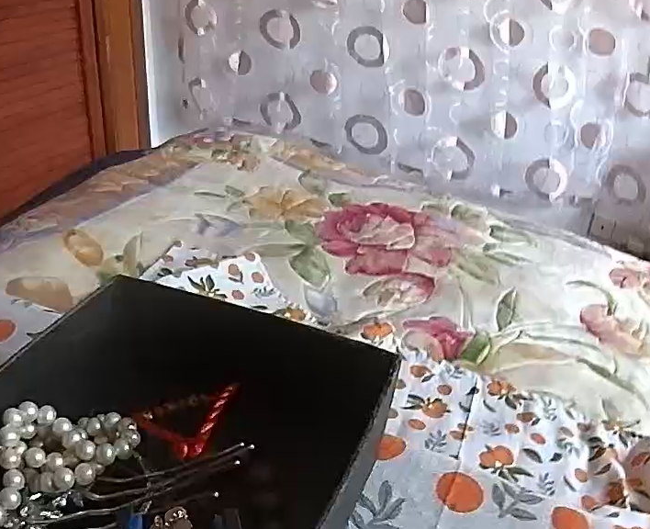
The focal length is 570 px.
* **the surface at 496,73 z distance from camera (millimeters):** 1779
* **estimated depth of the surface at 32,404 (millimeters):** 181
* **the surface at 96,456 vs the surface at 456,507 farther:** surface at 456,507
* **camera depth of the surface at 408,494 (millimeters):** 214
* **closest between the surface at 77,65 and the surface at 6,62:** surface at 6,62
